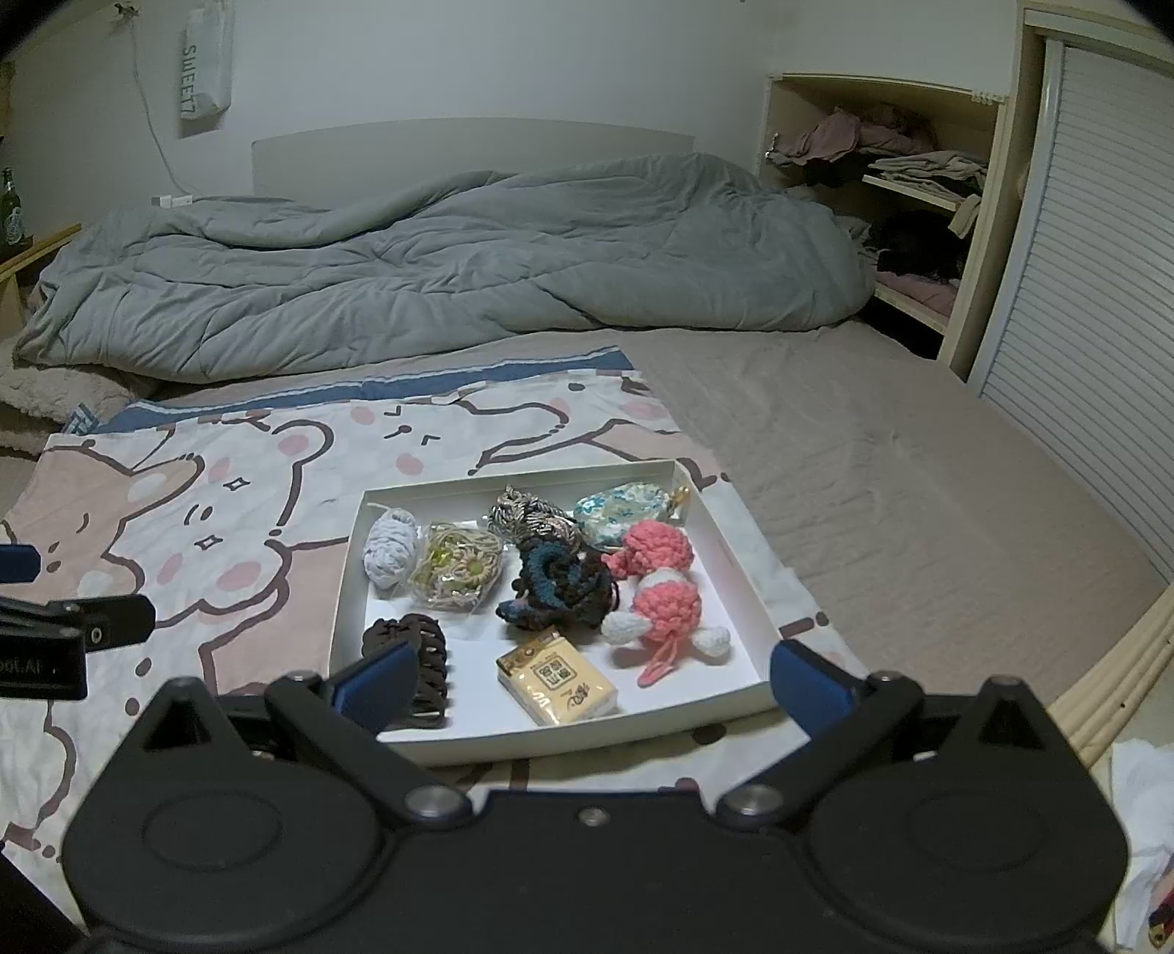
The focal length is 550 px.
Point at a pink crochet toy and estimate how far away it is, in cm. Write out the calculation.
Pixel: (658, 555)
Edge pixels: (602, 623), (693, 583)
Size in the image = √((693 - 602)² + (623 - 583)²) = 99 px
Physical size ≈ 7.4 cm
Depth = focal length · physical size / size in the image = 550 · 7.4 / 99 = 41.1 cm
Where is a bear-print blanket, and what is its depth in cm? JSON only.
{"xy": [221, 514], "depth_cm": 50.3}
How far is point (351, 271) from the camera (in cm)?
89.1
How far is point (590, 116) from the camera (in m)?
1.15
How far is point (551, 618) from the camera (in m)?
0.40
